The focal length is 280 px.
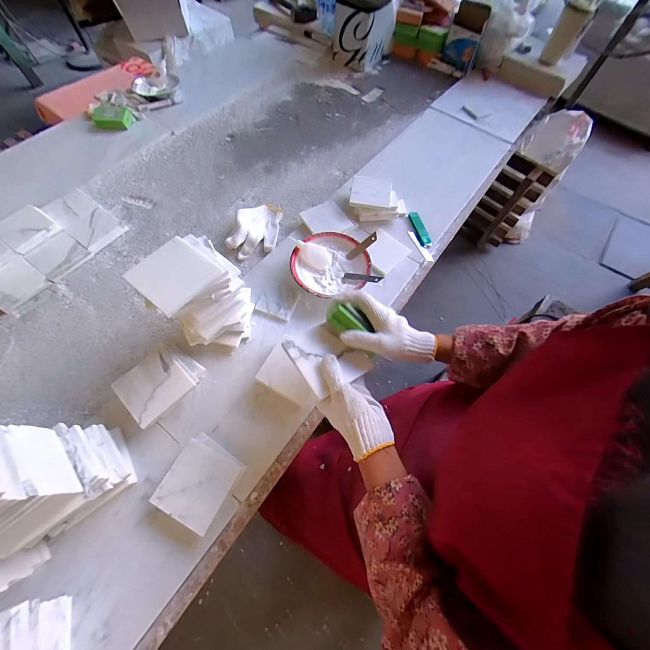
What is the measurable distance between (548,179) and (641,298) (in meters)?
1.286

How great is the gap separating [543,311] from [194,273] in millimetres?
816

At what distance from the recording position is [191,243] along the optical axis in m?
0.448

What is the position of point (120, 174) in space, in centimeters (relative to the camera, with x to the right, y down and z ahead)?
(-60.2, -44.4, 82.0)

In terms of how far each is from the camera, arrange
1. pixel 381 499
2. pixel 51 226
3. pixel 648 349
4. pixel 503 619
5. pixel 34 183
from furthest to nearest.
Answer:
pixel 34 183 > pixel 51 226 > pixel 381 499 > pixel 648 349 > pixel 503 619

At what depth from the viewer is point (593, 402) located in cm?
21.8

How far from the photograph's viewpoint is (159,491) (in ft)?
1.408

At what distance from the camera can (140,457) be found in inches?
18.68

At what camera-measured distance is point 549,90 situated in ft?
3.255

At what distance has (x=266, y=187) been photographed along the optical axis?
31.59 inches

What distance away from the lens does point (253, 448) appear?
49.1 cm

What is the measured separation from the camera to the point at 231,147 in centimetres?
89.3

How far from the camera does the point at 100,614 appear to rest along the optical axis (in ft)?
1.277

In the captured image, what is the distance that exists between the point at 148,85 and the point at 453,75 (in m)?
1.131

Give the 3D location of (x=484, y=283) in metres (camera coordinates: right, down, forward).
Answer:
(0.985, -0.257, 1.719)

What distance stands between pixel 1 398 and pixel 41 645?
1.352 ft

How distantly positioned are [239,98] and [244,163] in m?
0.380

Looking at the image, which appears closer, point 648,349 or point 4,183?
point 648,349

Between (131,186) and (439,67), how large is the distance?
1.204 m

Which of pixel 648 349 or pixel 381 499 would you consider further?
pixel 381 499

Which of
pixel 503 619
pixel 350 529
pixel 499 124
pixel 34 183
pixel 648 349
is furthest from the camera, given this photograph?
pixel 499 124

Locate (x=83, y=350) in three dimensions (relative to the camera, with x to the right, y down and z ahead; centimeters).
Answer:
(-49.5, 5.3, 57.1)

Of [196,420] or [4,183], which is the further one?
[4,183]
